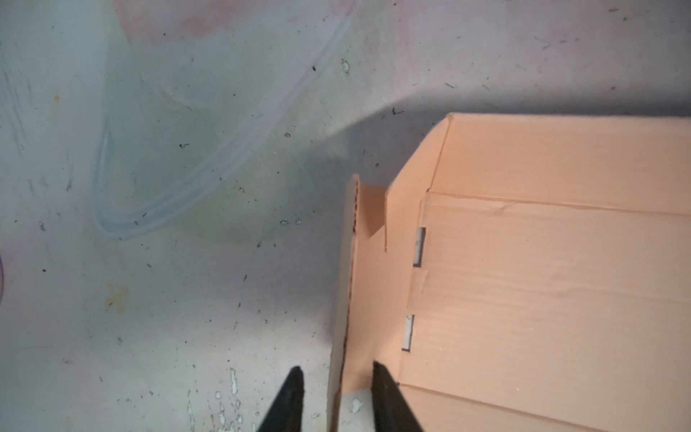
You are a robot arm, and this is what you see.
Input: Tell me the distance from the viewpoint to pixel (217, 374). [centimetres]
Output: 16.4 centimetres
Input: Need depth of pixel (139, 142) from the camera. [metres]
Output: 0.166 metres
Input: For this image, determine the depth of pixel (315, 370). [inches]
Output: 5.9 inches
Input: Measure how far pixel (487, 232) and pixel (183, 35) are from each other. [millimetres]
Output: 214 millimetres
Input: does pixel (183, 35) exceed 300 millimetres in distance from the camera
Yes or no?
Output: no
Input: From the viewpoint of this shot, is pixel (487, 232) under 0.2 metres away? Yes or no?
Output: yes
